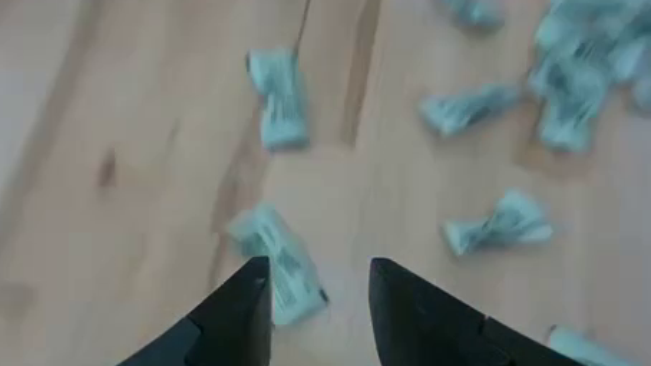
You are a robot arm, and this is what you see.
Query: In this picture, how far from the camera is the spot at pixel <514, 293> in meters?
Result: 0.245 m
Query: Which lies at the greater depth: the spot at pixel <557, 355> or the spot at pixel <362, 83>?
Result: the spot at pixel <362, 83>
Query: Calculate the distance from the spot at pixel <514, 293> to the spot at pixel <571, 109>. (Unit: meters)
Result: 0.116 m
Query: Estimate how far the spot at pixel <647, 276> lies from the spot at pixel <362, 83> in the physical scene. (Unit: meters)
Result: 0.183 m
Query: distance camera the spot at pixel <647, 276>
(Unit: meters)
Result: 0.258 m
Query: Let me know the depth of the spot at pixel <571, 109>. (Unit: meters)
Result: 0.284 m
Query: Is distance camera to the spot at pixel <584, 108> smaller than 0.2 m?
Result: no
